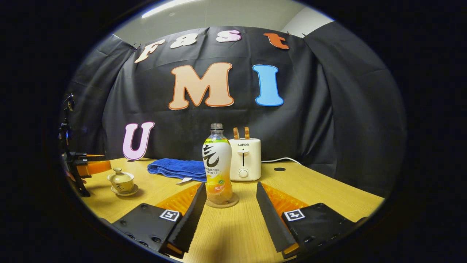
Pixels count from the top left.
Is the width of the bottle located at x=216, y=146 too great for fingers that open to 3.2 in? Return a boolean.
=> false
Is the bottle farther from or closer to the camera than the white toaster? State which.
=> closer
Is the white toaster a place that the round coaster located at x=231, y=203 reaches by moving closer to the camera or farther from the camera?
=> farther
